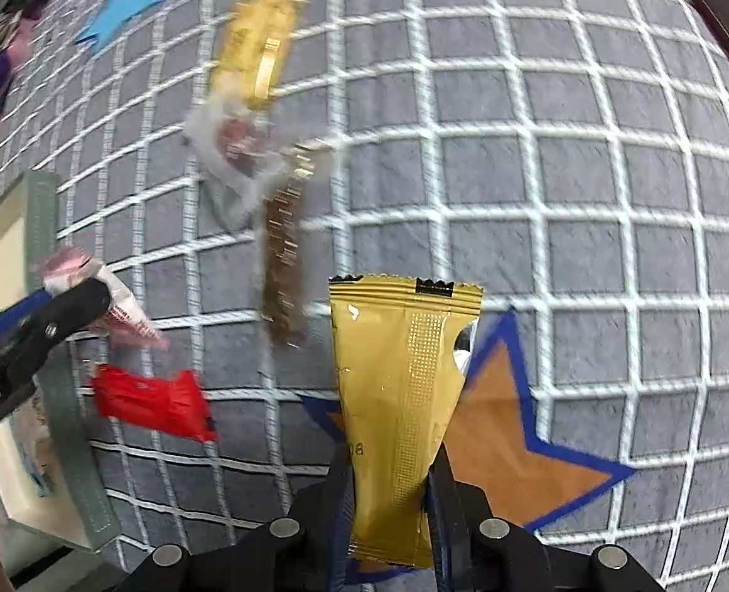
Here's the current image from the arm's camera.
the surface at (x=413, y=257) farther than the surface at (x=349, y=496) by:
8.3 cm
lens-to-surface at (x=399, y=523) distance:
9.6 cm
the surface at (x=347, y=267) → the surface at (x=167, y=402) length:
13.4 cm
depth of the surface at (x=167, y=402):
20.3 cm
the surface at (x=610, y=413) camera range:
15.1 cm
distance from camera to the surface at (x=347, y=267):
18.2 cm
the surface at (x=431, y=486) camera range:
8.8 cm
